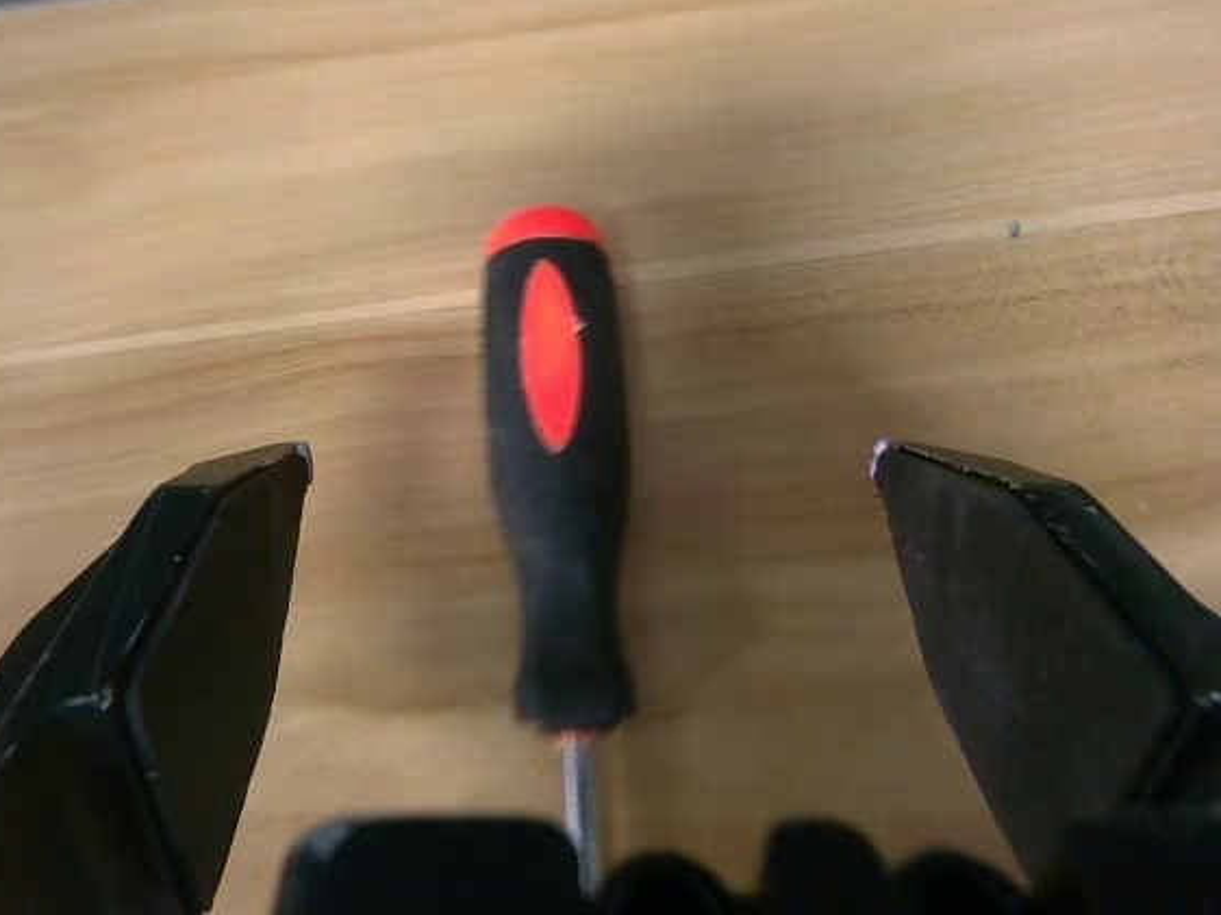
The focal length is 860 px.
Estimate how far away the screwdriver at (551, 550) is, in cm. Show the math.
Actual size ≈ 1.7 cm
Endpoints: (508, 552), (619, 547)
Apparent size = √((619 − 508)² + (552 − 547)²) = 111 px
Distance = focal length × actual size ÷ apparent size = 860 × 1.7 ÷ 111 = 13.2 cm
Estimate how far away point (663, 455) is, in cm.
15.2
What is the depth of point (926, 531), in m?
0.09
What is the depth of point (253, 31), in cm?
20.5
